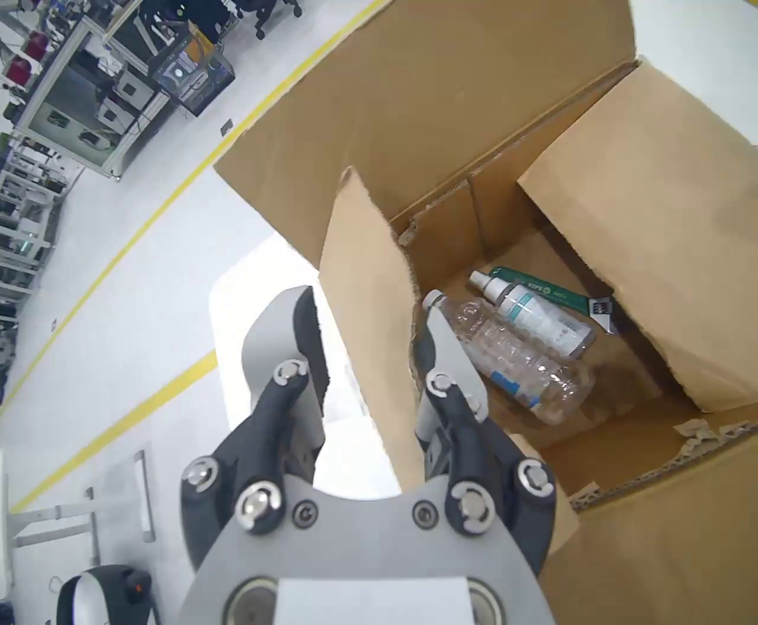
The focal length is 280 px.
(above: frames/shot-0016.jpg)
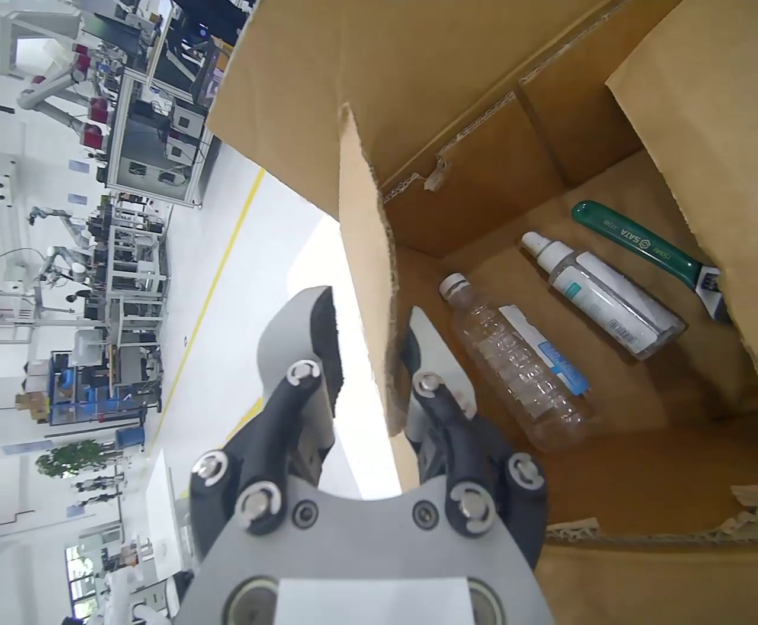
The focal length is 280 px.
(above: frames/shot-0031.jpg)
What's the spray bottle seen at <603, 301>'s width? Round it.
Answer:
4 centimetres.
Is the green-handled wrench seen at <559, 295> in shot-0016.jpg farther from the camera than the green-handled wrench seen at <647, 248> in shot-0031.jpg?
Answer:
Yes.
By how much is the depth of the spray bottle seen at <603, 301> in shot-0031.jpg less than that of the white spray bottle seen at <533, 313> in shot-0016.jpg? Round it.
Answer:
6 centimetres.
